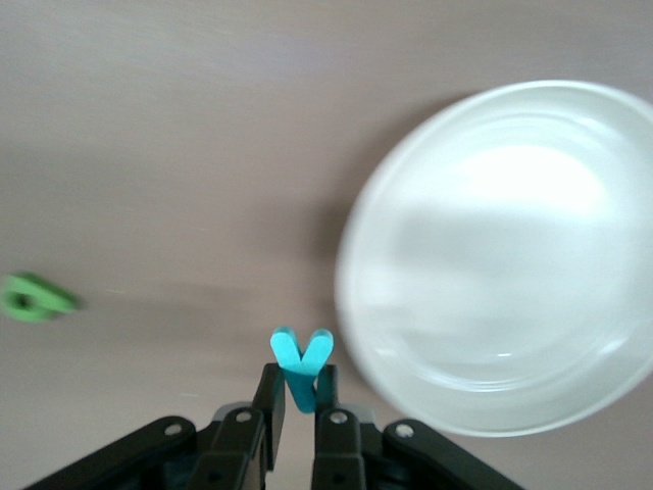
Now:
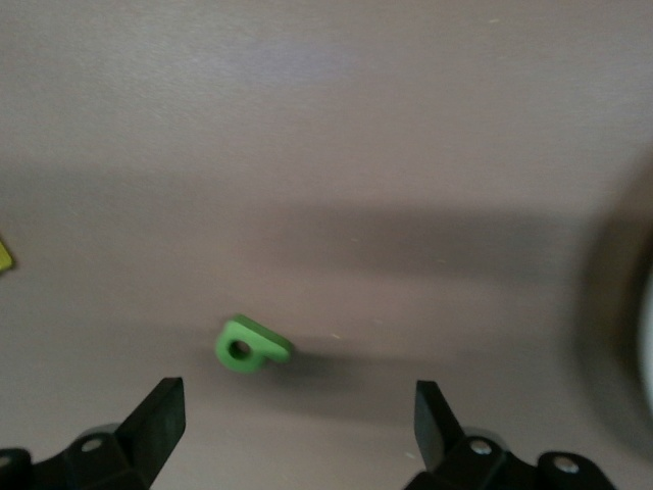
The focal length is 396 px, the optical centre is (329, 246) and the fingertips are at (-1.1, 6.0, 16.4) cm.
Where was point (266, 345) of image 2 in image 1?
[49, 298]
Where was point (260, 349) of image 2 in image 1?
[43, 302]
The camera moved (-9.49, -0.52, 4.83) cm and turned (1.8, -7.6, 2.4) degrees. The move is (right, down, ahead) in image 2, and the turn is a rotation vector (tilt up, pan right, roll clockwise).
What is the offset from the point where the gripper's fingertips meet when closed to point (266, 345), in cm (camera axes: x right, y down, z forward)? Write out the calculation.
In image 1: (49, 298)
Lens distortion: small
Corrected for the turn = (49, 298) rotated by (-1.8, 7.6, -2.4) degrees = (123, 316)
Shift in x = 123 - 266 = -143 px
Pixels from centre = 123 - 329 = -206 px
Depth = (focal length · move right - pixels from centre · move ahead) / shift = (396 · (-9.49) - (-206) · 4.83) / (-143) = (-3758.04 - (-994.98)) / (-143) = -2763.06 / (-143) = 19.3 cm
Right of the camera = (x - centre x) · depth / focal length = (266 - 329) · 19.3 / 396 = -3.1 cm
Down from the camera = (y - centre y) · depth / focal length = (345 - 246) · 19.3 / 396 = 4.8 cm
Offset = (right, down, depth) - fingertips = (-3.1, 4.8, 19.3) - (-1.1, 6.0, 16.4) = (-2.0, -1.2, 2.9) cm
Between the fingers? no
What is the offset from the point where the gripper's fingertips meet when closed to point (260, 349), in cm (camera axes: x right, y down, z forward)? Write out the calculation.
In image 1: (43, 302)
Lens distortion: small
Corrected for the turn = (43, 302) rotated by (-1.8, 7.6, -2.4) degrees = (118, 320)
Shift in x = 118 - 260 = -142 px
Pixels from centre = 118 - 329 = -211 px
Depth = (focal length · move right - pixels from centre · move ahead) / shift = (396 · (-9.49) - (-211) · 4.83) / (-142) = (-3758.04 - (-1019.13)) / (-142) = -2738.91 / (-142) = 19.3 cm
Right of the camera = (x - centre x) · depth / focal length = (260 - 329) · 19.3 / 396 = -3.4 cm
Down from the camera = (y - centre y) · depth / focal length = (349 - 246) · 19.3 / 396 = 5.0 cm
Offset = (right, down, depth) - fingertips = (-3.4, 5.0, 19.3) - (-1.1, 6.0, 16.4) = (-2.3, -1.0, 2.9) cm
Between the fingers? no
